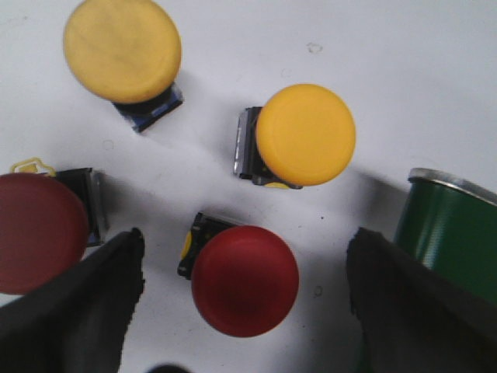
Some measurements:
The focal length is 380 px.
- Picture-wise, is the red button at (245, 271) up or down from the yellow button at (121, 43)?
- Down.
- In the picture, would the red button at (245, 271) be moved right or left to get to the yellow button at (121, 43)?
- Left.
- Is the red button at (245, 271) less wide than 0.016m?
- No.
